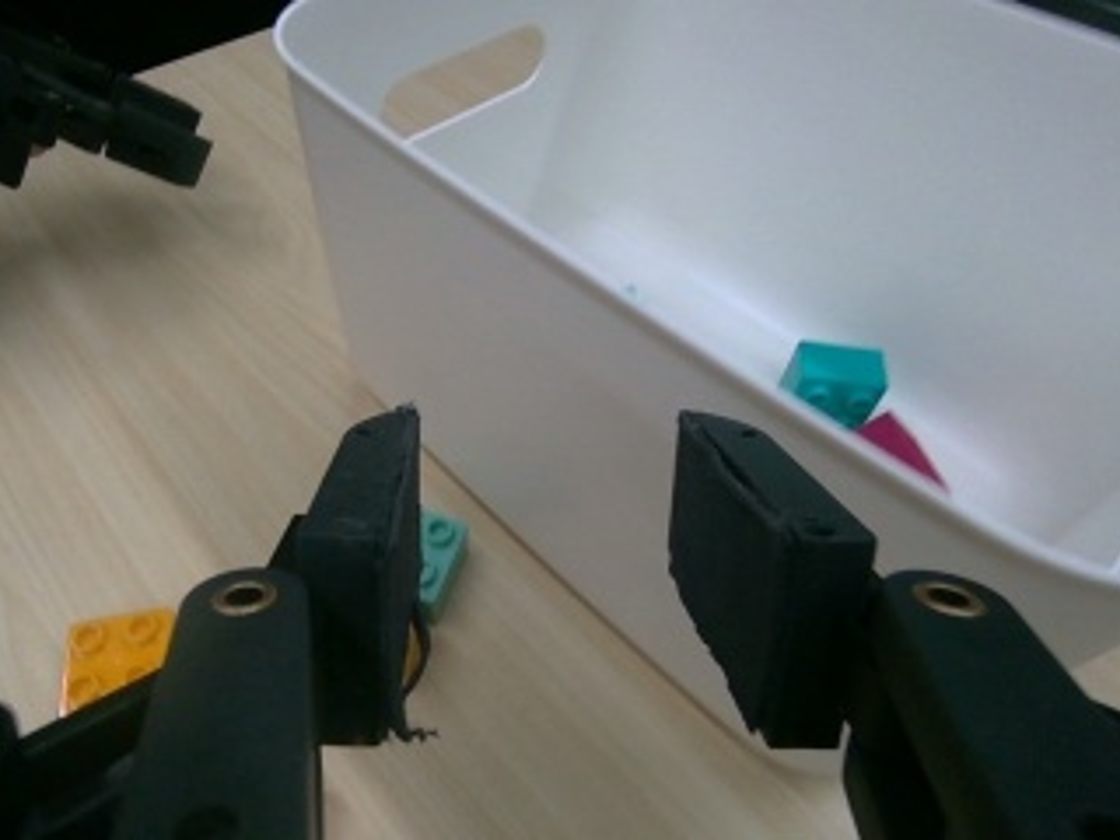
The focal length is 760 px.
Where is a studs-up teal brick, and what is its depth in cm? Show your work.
Pixel: (834, 376)
Edge pixels: (795, 351), (878, 397)
Span in the image = sqrt((878 - 795)**2 + (397 - 351)**2) = 95 px
Physical span ~ 3.4 cm
Distance = focal length * physical span / span in the image = 760 * 3.4 / 95 = 27.2 cm
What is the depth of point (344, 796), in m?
0.226
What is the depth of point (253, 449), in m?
0.304
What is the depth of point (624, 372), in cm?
16.1
